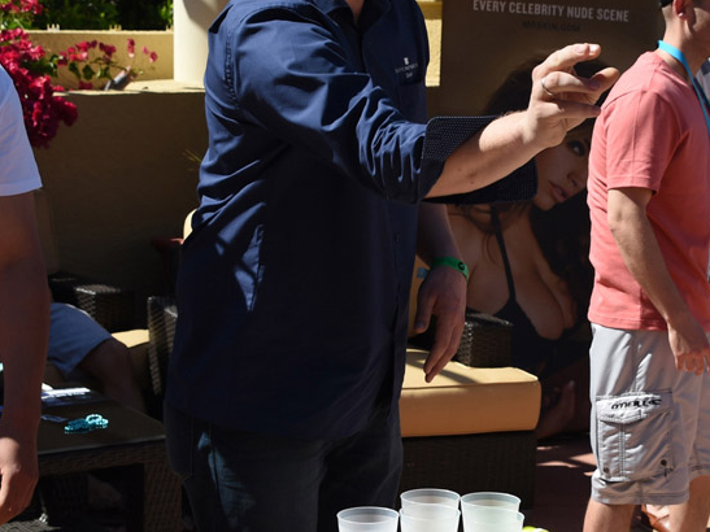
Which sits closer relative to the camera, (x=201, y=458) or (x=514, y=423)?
(x=201, y=458)

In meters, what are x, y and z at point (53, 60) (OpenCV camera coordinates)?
(-1.36, -0.94, 6.76)

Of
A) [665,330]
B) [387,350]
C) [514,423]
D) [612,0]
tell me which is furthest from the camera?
[612,0]

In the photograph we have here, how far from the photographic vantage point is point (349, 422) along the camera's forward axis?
2.55 m

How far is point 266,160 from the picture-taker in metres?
2.43

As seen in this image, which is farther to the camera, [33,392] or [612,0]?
[612,0]

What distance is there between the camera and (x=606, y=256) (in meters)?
3.97

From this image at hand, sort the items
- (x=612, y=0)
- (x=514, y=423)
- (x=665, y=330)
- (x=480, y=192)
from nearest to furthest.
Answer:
(x=480, y=192)
(x=665, y=330)
(x=514, y=423)
(x=612, y=0)

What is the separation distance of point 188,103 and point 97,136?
0.48 meters

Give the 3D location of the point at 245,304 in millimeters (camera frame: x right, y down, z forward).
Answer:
(-180, 63, 2482)

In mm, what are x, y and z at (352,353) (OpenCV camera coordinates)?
(-3, 149, 2514)

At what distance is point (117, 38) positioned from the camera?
9751mm

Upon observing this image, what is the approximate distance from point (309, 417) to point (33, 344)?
0.62 meters

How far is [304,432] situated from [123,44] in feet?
22.6

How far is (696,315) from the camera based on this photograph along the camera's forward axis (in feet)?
12.9

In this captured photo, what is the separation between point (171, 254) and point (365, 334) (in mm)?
4208

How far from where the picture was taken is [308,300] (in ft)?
8.11

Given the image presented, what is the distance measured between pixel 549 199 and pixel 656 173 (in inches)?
109

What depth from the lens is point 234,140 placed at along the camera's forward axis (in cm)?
246

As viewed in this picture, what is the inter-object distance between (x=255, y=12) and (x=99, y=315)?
383 cm

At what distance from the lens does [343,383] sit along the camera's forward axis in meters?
2.51

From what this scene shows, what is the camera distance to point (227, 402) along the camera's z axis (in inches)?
98.5

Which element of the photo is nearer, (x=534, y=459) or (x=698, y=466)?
(x=698, y=466)
